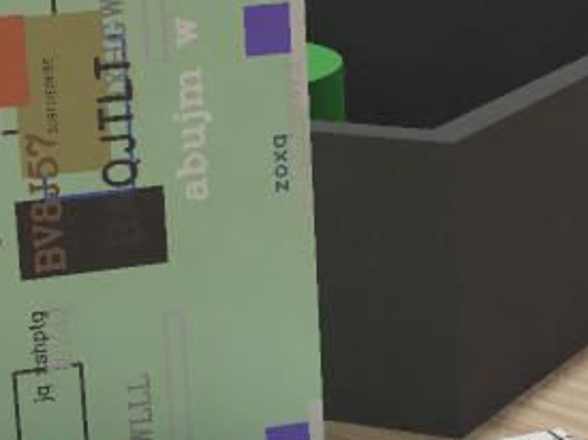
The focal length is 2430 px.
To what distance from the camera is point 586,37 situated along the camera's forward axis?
82.5cm

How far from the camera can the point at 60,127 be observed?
45.1 centimetres

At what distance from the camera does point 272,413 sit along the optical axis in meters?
0.48

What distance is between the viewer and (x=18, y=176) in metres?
0.45

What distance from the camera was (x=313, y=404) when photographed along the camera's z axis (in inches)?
18.88

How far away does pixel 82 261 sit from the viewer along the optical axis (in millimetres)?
458
